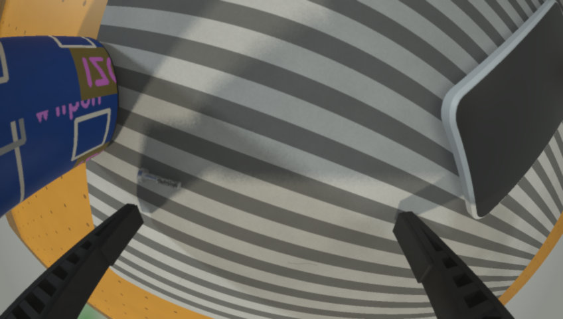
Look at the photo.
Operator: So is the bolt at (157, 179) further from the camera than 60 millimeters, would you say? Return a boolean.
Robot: true
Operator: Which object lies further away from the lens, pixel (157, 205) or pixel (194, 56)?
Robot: pixel (157, 205)
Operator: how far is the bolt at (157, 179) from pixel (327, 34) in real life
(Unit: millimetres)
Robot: approx. 79 millimeters
